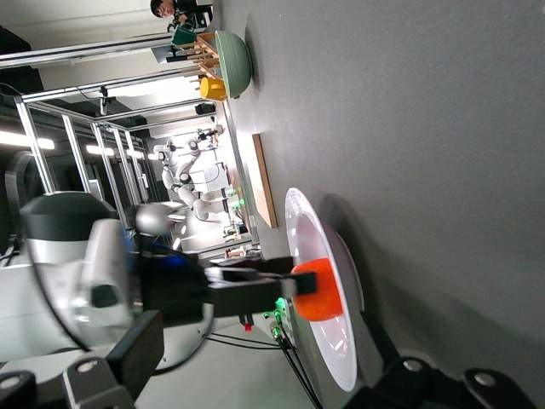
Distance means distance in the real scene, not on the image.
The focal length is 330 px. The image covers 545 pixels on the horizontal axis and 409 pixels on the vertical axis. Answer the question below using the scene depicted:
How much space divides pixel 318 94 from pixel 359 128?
0.091 meters

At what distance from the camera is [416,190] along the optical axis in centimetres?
19.3

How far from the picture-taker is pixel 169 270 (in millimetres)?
311

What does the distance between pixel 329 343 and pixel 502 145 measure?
32.7 cm

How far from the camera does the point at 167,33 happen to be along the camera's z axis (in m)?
1.427

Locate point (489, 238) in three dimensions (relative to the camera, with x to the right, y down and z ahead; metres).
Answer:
(0.095, 0.014, 0.145)

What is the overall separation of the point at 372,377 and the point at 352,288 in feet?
0.540

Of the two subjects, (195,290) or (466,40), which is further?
(195,290)

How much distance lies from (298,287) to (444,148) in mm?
188

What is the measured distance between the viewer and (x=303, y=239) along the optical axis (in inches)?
16.91

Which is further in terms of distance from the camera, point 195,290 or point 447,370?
point 195,290

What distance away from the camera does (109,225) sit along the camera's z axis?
0.284 m

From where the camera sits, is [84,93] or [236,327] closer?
[236,327]

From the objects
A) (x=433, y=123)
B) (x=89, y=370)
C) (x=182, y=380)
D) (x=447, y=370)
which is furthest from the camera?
(x=182, y=380)

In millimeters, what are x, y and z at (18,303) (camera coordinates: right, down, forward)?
(-217, 83, 276)

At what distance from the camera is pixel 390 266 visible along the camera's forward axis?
24.9 centimetres

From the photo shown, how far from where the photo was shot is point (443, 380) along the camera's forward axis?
103 mm

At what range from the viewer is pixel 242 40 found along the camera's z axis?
659 millimetres

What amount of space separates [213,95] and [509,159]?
1050 millimetres

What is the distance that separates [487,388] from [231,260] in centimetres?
32.0

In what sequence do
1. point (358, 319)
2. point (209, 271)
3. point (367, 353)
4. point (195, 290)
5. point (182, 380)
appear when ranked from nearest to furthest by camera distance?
point (367, 353) → point (358, 319) → point (195, 290) → point (209, 271) → point (182, 380)

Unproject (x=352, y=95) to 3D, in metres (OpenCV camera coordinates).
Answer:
(0.058, -0.083, 0.247)

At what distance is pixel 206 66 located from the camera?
4.110ft
